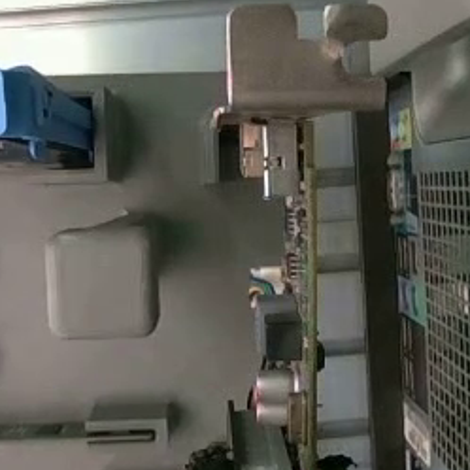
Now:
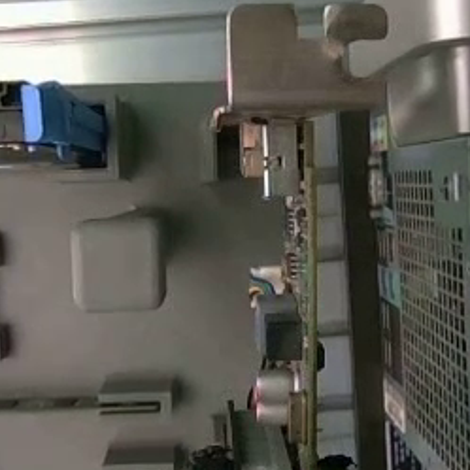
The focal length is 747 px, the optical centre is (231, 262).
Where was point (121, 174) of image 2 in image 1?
[110, 175]
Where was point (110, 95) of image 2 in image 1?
[99, 87]
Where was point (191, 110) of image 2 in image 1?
[190, 106]
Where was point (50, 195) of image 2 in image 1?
[32, 198]
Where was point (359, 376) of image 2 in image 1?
[376, 400]
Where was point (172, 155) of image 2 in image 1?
[169, 154]
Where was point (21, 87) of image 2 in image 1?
out of view
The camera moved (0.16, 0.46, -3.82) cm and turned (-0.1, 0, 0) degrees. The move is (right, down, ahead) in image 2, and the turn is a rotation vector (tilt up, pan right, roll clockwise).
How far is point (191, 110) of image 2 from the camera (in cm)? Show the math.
In image 1: (190, 106)
Lens distortion: small
Corrected for the turn = (190, 106) rotated by (0.1, 0, 0) degrees = (190, 105)
Parallax in y = 105 - 110 = -5 px, too small to triangulate
Depth by eye ≈ 36.9 cm
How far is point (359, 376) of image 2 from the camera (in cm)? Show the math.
In image 1: (376, 400)
Lens distortion: small
Corrected for the turn = (376, 400) rotated by (0.1, 0, 0) degrees = (376, 399)
Parallax in y = 399 - 376 = 23 px
Pixels from centre = 399 - 262 = 137 px
Depth = (focal length * move down - pixels from centre * move ahead) / parallax = (747 * 0.46 - 137 * (-3.82)) / 23 = (343.62 - (-523.34)) / 23 = 866.96 / 23 = 37.7 cm
